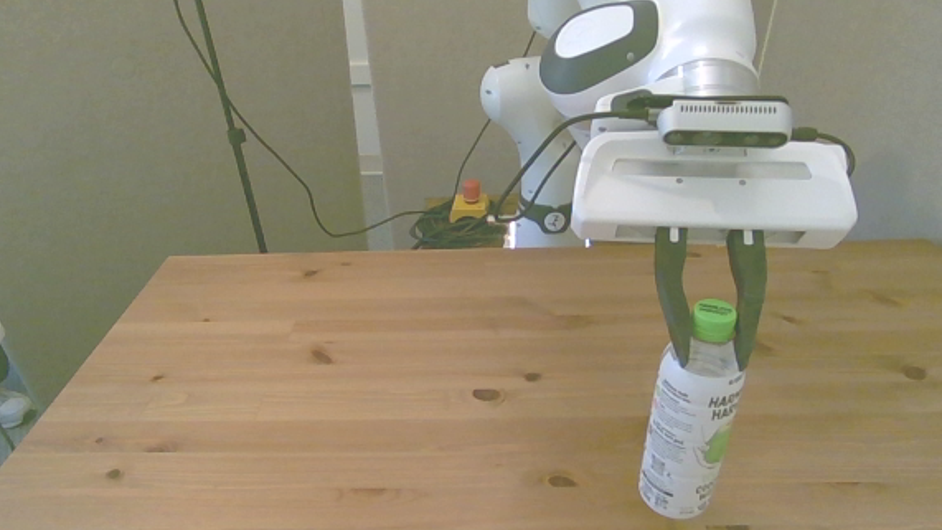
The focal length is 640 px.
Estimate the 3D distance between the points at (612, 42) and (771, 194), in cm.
17.1
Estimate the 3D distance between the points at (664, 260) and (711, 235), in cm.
5.5
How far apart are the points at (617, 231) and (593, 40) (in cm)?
16.0
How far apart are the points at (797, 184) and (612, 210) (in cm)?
13.1
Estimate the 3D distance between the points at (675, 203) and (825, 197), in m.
0.10
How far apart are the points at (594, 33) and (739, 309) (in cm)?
25.1
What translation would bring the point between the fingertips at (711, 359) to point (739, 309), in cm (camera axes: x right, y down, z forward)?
1.9, -3.4, -0.1
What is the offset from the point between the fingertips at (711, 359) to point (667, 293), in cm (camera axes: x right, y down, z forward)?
-2.7, -4.5, 1.0
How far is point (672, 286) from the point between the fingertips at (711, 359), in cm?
5.6
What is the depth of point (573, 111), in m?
0.56
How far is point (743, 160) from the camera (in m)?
0.47
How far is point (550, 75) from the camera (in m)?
0.54
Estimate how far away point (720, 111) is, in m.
0.46
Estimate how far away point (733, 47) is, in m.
0.49
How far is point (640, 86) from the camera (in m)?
0.53
